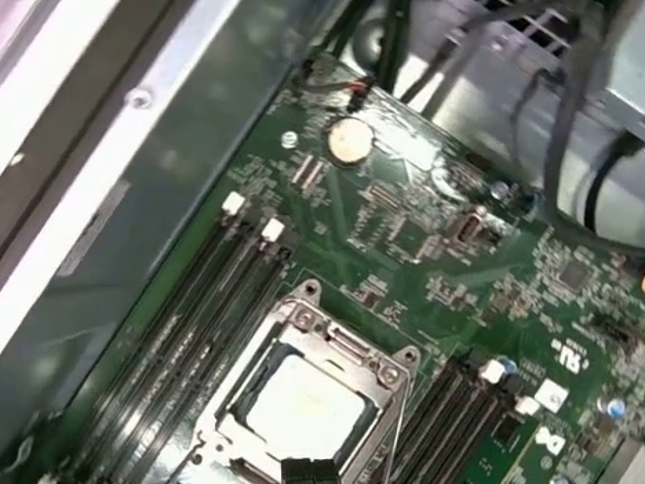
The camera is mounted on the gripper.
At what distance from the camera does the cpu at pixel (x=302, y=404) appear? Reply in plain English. 24.1 cm.
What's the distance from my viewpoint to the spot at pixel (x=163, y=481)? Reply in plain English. About 24.1 cm.
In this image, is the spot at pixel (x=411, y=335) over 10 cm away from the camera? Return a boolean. true
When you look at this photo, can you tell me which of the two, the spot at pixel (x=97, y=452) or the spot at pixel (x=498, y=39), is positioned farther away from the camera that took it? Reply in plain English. The spot at pixel (x=498, y=39) is further away.
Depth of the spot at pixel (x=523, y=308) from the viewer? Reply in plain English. Somewhere near 26.2 cm.
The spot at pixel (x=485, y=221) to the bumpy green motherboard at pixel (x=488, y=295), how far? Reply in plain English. It comes to 3.5 cm.
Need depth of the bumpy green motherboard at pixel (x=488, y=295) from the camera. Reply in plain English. 26.1 cm or so.
